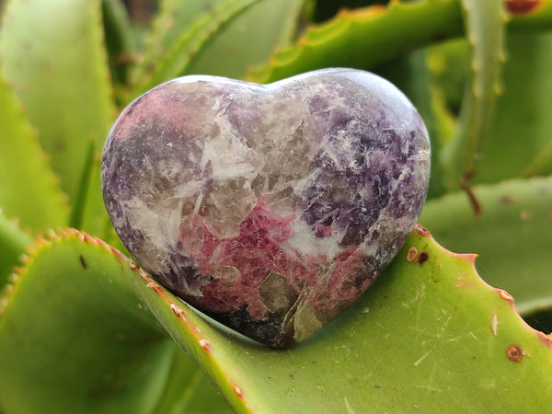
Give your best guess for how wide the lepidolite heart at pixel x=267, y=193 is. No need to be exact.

I'd say 70 millimeters.

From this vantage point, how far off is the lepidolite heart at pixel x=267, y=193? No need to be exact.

Roughly 211 millimeters.

